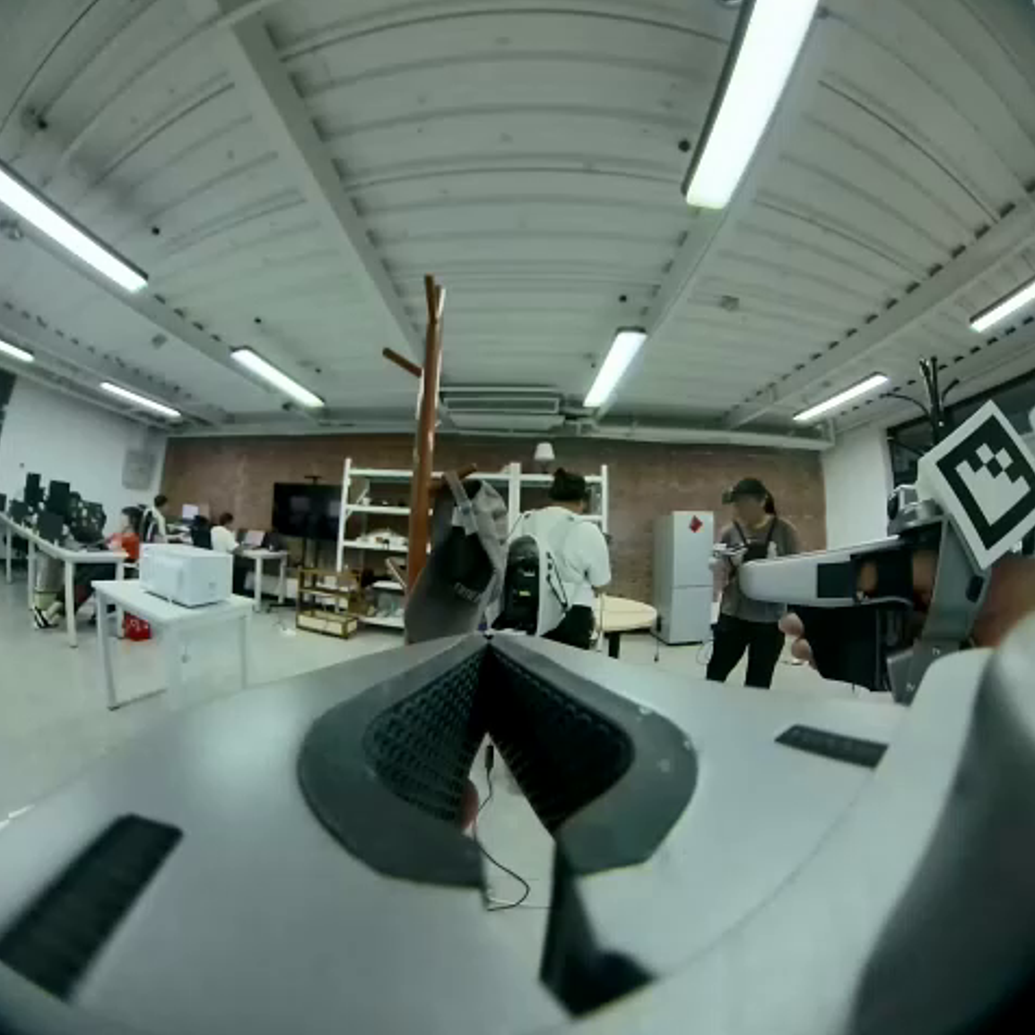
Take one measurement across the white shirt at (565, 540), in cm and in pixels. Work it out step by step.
Physical size ≈ 47.8 cm
Edges: (543, 509), (598, 587)
Apparent size = sqrt((598 - 543)^2 + (587 - 509)^2) = 95 px
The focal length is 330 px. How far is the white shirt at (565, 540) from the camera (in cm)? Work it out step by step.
Depth = focal length * physical size / apparent size = 330 * 47.8 / 95 = 166.0 cm
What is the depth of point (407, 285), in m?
2.079
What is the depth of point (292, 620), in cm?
334.1
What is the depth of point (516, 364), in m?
3.149
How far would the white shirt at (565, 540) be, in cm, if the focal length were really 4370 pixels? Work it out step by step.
Depth = focal length * physical size / apparent size = 4370 * 47.8 / 95 = 2198.8 cm
